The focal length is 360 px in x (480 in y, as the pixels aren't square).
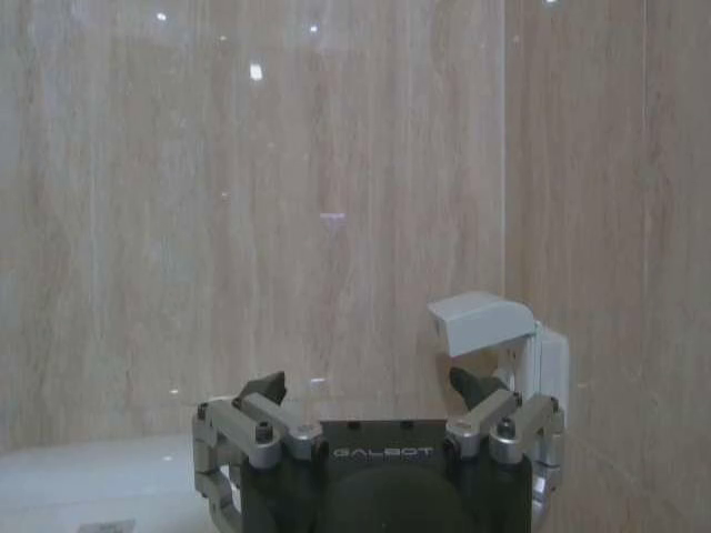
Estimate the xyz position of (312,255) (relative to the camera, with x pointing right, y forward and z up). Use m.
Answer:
(-0.068, 0.530, 0.018)

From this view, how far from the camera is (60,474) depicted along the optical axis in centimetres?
36.9

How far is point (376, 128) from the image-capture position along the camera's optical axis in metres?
0.550

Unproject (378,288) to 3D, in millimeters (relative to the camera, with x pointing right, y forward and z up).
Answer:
(29, 537, -17)

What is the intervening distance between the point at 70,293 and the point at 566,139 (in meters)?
0.676

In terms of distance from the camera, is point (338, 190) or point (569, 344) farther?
point (338, 190)

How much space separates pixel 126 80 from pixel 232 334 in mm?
315

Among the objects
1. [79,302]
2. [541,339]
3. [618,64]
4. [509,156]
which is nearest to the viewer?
[618,64]

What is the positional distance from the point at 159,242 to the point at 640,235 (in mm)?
581

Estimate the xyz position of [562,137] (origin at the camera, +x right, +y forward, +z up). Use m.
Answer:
(0.258, 0.450, 0.128)

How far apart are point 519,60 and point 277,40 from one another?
1.223 ft

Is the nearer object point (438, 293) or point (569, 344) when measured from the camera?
point (569, 344)

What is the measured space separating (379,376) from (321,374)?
8.5 centimetres

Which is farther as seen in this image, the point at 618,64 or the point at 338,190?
the point at 338,190

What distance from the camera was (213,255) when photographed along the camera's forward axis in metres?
0.515

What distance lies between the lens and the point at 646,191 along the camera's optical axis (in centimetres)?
33.9

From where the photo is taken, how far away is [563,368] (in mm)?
430

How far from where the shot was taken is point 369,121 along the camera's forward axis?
0.549m

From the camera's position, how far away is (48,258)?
1.610ft

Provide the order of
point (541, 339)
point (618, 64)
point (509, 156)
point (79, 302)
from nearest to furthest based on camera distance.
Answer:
1. point (618, 64)
2. point (541, 339)
3. point (79, 302)
4. point (509, 156)

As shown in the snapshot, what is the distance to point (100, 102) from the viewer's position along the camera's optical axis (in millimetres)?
507

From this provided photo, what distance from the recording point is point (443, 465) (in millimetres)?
117

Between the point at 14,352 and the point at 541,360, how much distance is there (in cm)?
68.8
